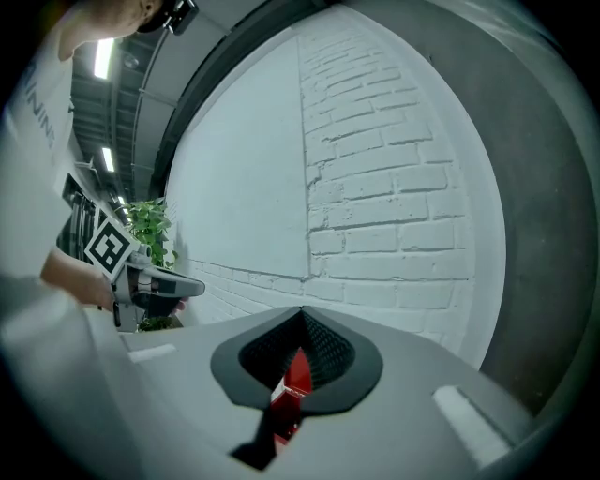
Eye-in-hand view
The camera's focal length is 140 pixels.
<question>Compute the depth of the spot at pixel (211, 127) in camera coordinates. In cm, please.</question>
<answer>Approximately 89 centimeters</answer>
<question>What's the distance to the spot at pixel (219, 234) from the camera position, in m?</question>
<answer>Approximately 0.65 meters</answer>
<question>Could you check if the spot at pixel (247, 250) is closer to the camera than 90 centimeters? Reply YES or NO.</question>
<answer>YES</answer>
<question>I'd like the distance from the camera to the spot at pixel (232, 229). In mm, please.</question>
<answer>Approximately 583 millimeters</answer>
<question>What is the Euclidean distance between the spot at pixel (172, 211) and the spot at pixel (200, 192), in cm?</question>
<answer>Approximately 112 centimeters</answer>
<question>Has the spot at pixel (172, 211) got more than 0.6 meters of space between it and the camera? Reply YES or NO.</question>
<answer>YES</answer>
